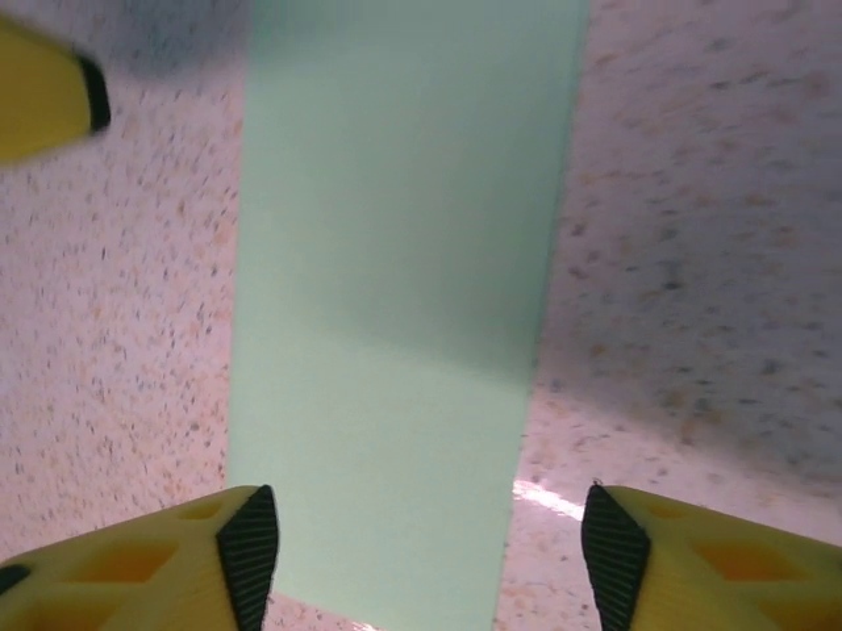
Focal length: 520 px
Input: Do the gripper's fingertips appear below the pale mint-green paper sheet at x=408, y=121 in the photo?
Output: Yes.
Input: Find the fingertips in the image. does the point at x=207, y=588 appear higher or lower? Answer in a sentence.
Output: The point at x=207, y=588 is lower in the image.
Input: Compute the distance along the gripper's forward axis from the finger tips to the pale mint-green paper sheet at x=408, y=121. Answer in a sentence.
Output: Counting only the direction the gripper points, the pale mint-green paper sheet at x=408, y=121 is ahead of the jaw tips by 8 cm.
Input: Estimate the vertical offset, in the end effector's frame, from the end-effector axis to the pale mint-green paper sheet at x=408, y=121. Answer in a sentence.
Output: Seen from the wrist camera, the pale mint-green paper sheet at x=408, y=121 sits off the gripper axis vertically, at 6 cm up.
